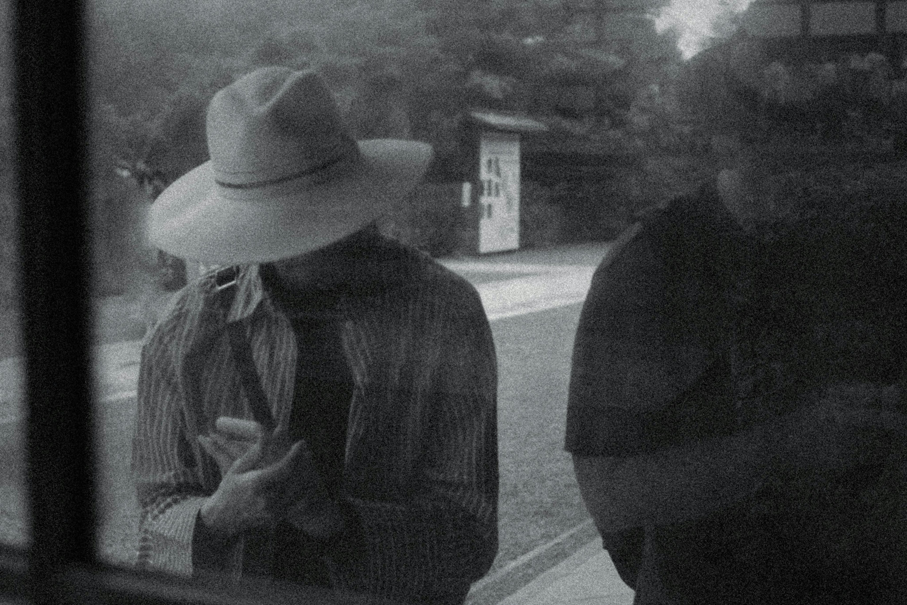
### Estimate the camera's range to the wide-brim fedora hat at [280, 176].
2.76 m

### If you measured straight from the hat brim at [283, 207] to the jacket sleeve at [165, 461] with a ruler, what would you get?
0.38 m

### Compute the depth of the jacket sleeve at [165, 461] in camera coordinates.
2.85 m

